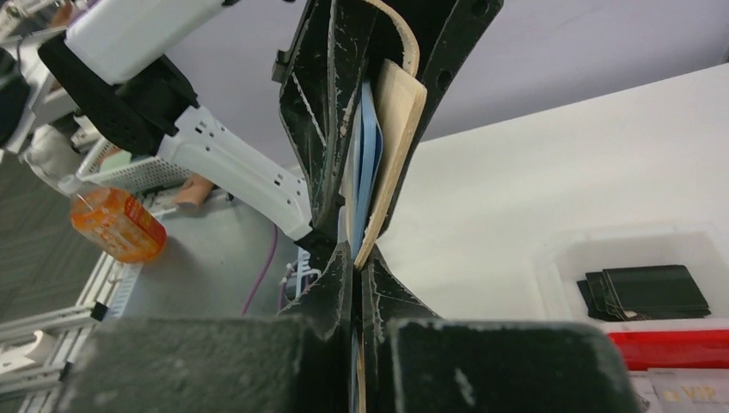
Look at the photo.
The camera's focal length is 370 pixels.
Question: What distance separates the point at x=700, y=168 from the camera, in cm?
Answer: 53.9 cm.

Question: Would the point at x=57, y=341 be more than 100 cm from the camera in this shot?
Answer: no

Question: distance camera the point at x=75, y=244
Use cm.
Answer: About 225.0 cm.

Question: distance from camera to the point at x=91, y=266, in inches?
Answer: Estimated at 81.5 in.

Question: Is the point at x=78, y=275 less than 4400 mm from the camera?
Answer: yes

